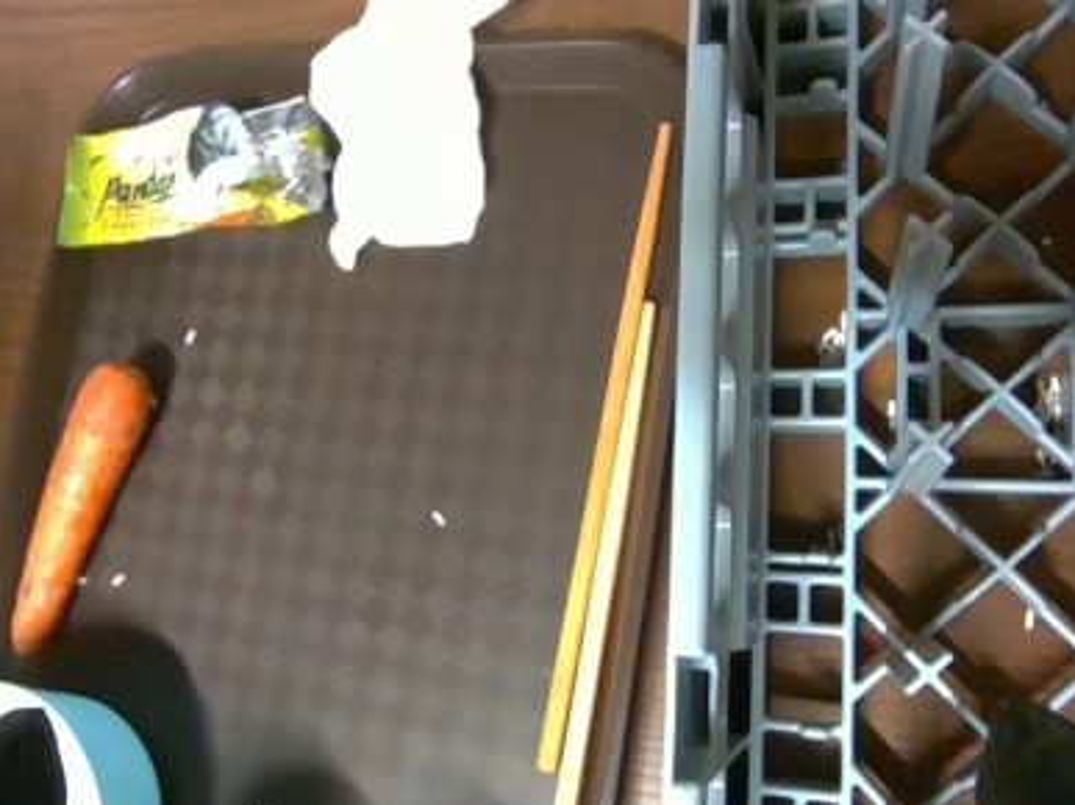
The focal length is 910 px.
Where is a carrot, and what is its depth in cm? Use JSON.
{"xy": [106, 423], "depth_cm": 37.7}
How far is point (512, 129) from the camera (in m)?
0.359
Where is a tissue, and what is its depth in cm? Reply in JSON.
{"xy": [393, 84], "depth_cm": 35.9}
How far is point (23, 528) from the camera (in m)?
0.414
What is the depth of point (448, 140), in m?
0.356
